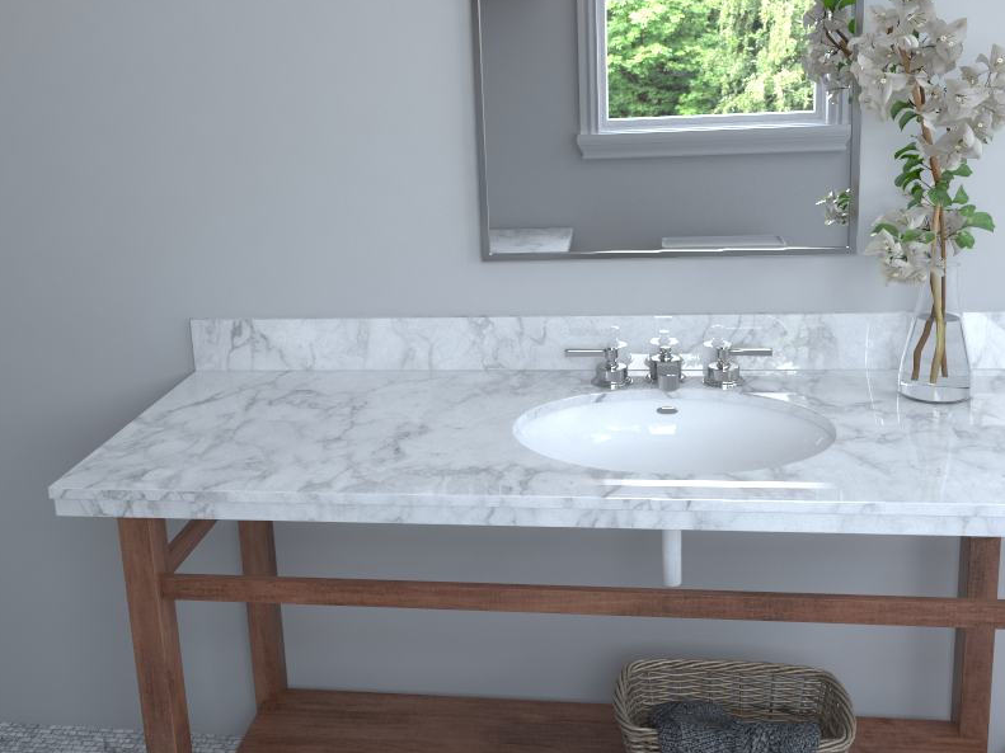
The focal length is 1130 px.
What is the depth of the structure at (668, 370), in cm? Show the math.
Edge pixels: (566, 356), (772, 353)
Real span ~ 38.5 cm
Apparent span = sqrt((772 - 566)**2 + (356 - 353)**2) = 206 px
Distance = focal length * real span / apparent span = 1130 * 38.5 / 206 = 211.2 cm
